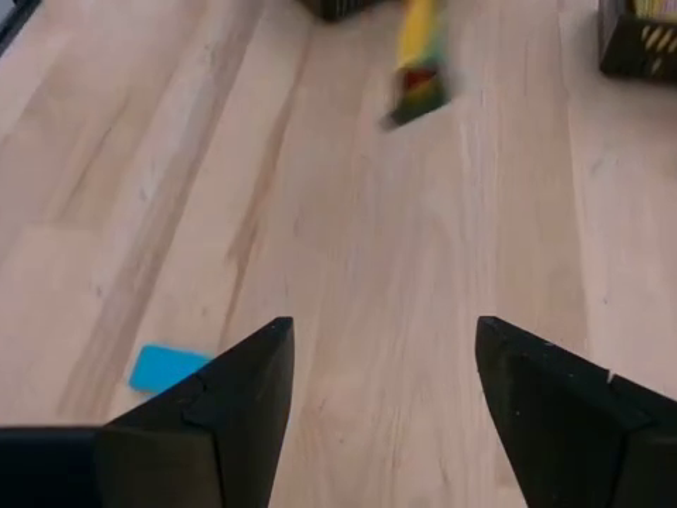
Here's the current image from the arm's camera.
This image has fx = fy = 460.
How far is the surface at (583,181) from the surface at (271,253) in inches? Tell me briefly.
roughly 7.7in
In terms of distance from the camera, does the surface at (378,349) exceed the surface at (583,181)?
No
How far apart are the surface at (169,383) and the surface at (28,254) in real space, point to point in inches? Tell me briefly.
It's about 4.9in.
Work out how far the surface at (28,254) is from the camera's viewpoint. Report lengths in inches. Tell me briefly.
The surface at (28,254) sits about 10.5in away.
The surface at (271,253) is how far from the camera in inches? Tell me briefly.
Depth: 10.4in.
Where along the depth axis is the surface at (169,383), counting from the camera in inches? Tell me briefly.
The surface at (169,383) sits about 8.6in away.
Work out how far the surface at (232,230) is from the camera's viewpoint. Report lengths in inches. Tell me briefly.
Approximately 10.7in.
